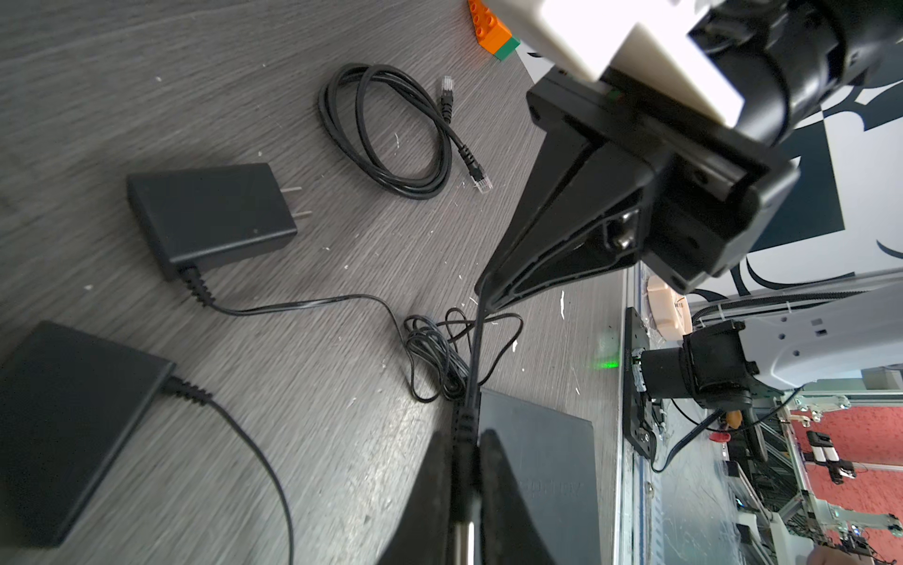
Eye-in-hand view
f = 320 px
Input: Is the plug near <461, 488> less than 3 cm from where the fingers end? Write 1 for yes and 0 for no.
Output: 1
